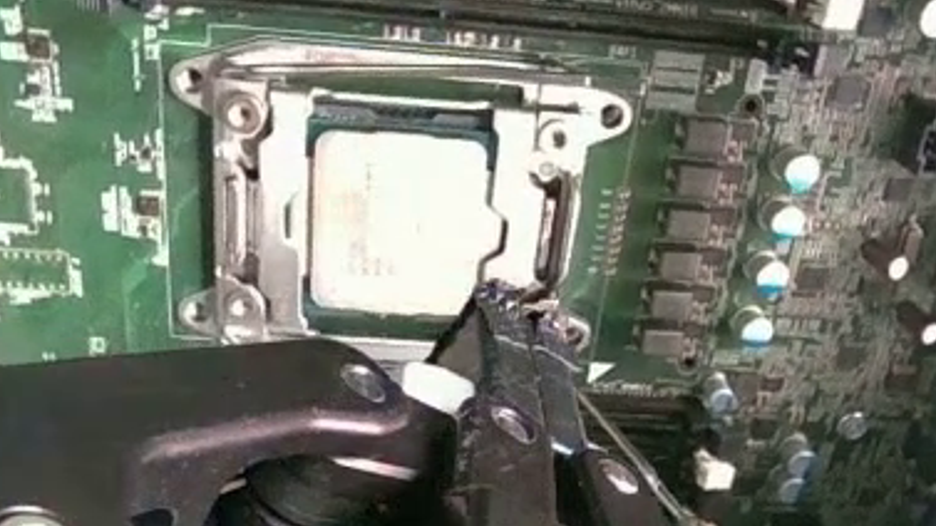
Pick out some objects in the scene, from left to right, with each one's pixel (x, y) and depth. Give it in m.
1. cylindrical capacitor: [716, 390]; 0.253 m
2. cylindrical capacitor: [751, 326]; 0.243 m
3. cylindrical capacitor: [763, 271]; 0.236 m
4. cylindrical capacitor: [783, 217]; 0.229 m
5. cylindrical capacitor: [798, 455]; 0.264 m
6. cylindrical capacitor: [800, 172]; 0.223 m
7. cylindrical capacitor: [887, 259]; 0.234 m

